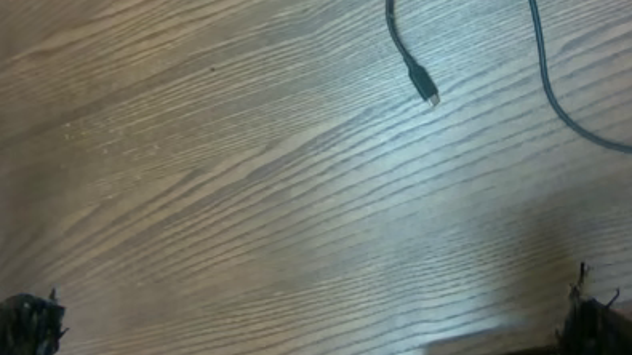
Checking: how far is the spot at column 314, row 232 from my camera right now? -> 42.0 cm
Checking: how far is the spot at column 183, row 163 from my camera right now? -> 44.9 cm
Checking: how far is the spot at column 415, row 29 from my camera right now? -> 37.6 cm
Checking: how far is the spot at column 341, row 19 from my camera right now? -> 39.2 cm
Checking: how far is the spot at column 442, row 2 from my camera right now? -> 36.8 cm
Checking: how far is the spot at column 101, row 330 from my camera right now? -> 49.7 cm
